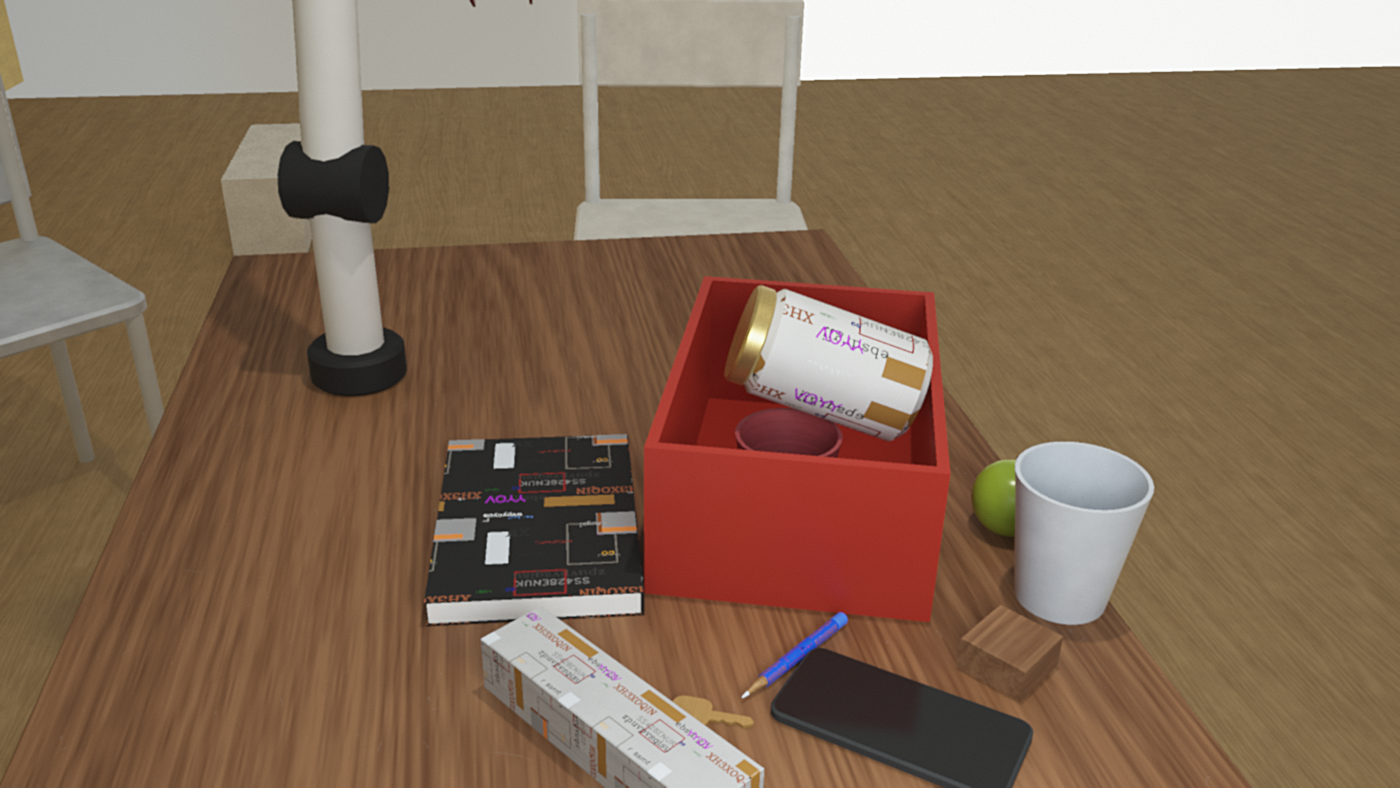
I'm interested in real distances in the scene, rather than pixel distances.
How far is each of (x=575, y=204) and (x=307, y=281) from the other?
2450 millimetres

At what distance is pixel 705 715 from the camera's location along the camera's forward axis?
73.8 centimetres

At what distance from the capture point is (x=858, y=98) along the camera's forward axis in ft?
16.30

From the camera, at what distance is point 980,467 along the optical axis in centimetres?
101.0

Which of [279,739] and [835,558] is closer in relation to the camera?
[279,739]

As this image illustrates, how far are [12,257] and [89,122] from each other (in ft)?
8.93

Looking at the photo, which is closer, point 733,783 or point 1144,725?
point 733,783

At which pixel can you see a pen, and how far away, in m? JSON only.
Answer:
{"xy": [797, 653], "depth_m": 0.784}

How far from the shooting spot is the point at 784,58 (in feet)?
7.41

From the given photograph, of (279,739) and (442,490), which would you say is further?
(442,490)

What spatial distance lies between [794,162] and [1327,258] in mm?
1694

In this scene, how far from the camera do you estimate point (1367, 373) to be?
9.185 feet

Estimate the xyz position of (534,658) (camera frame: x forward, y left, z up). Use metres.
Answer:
(0.726, 0.100, -0.160)

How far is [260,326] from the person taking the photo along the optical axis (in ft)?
4.03

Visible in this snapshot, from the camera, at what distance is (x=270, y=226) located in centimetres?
326.4

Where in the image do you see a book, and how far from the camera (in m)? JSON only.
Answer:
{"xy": [535, 531], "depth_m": 0.880}

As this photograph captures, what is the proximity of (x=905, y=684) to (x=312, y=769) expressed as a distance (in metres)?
0.36

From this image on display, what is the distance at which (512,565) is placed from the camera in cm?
84.3

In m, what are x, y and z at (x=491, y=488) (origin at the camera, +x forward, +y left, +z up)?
(0.930, 0.162, -0.073)
